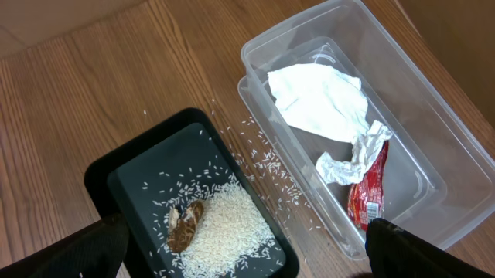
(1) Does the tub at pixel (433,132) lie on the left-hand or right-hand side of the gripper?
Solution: Right.
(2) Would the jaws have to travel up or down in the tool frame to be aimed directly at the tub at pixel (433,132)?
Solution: Down.
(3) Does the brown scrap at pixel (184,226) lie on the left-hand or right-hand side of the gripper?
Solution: Left.
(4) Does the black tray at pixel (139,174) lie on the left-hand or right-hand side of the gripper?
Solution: Left.
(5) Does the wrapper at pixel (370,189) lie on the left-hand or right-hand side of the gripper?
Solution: Right.
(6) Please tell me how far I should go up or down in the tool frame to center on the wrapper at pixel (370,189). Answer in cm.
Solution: Down by 15.0 centimetres.
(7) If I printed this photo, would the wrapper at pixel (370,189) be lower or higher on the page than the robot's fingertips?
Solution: Higher.
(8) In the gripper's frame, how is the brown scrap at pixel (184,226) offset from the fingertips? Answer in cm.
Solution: Left by 8.7 centimetres, then down by 18.3 centimetres, then forward by 18.3 centimetres.
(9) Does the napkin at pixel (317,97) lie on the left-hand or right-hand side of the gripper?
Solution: Right.
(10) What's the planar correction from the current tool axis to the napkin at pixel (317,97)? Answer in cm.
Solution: Right by 10.8 centimetres, then down by 4.1 centimetres.
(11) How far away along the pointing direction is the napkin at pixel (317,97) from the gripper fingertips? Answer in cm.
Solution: About 31.2 centimetres.
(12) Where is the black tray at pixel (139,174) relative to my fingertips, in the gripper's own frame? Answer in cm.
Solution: Left by 16.3 centimetres, then down by 13.8 centimetres, then forward by 24.2 centimetres.
